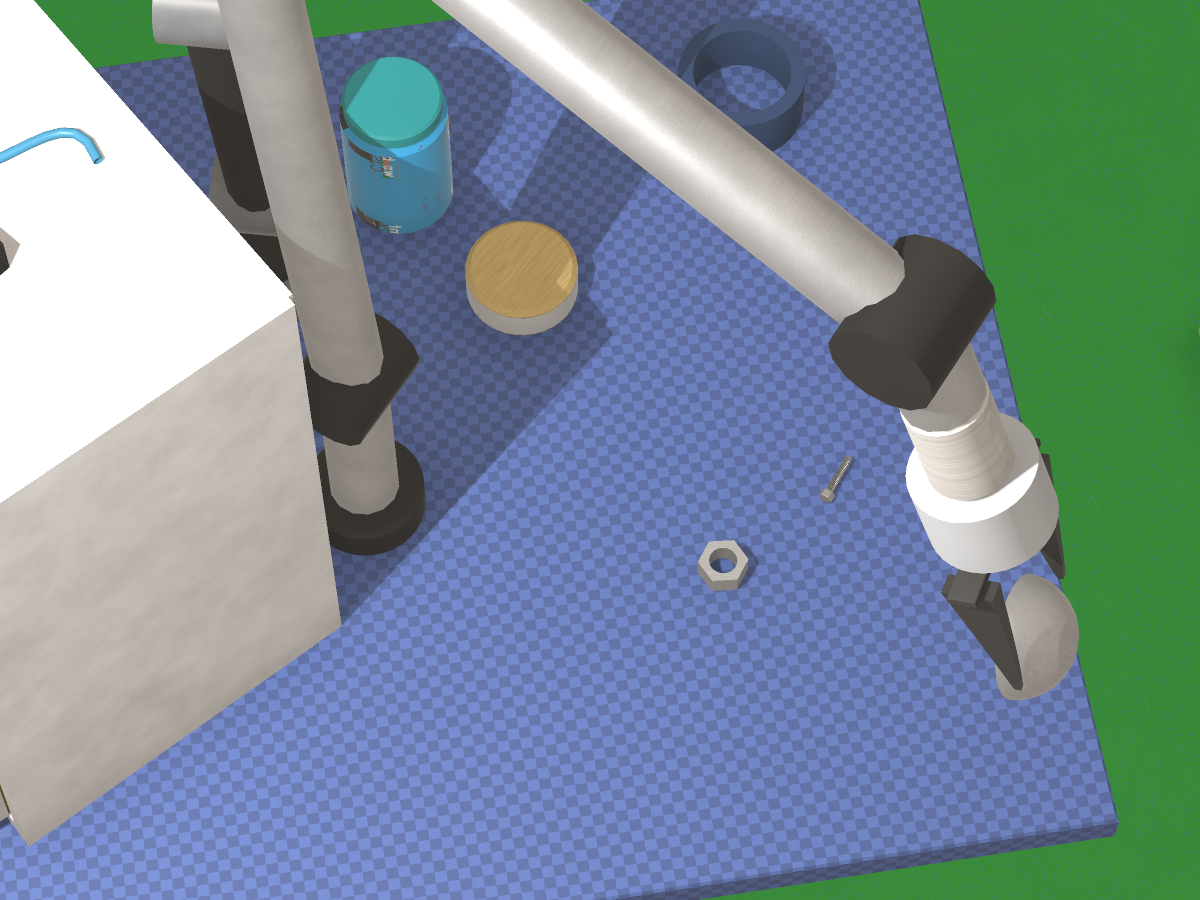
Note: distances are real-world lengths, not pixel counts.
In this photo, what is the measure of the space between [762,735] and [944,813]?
141 mm

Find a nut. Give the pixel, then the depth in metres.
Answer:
(722,552), 2.780 metres

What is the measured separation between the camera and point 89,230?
7.793ft

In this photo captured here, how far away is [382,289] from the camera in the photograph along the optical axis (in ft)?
9.50

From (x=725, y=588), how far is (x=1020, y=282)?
104.6 cm

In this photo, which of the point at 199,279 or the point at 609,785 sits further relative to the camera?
the point at 609,785

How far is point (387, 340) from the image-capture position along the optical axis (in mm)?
2614

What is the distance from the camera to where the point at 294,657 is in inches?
108.20

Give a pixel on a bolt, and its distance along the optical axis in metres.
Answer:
(835, 480), 2.810 metres

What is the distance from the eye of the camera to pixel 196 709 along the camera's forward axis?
2701mm

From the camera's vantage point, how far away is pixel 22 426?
231.0 cm

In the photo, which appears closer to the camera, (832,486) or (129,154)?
(129,154)

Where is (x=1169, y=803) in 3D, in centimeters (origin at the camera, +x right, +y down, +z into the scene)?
(52.1, 32.4, 347.4)

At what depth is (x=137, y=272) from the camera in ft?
7.75

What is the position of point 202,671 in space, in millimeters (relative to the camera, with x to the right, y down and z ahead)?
(-279, 155, 2660)

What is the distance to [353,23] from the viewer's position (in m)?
3.88

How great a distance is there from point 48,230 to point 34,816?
0.48 m

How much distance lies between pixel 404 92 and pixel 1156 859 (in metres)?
1.11

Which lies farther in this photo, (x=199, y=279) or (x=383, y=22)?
(x=383, y=22)
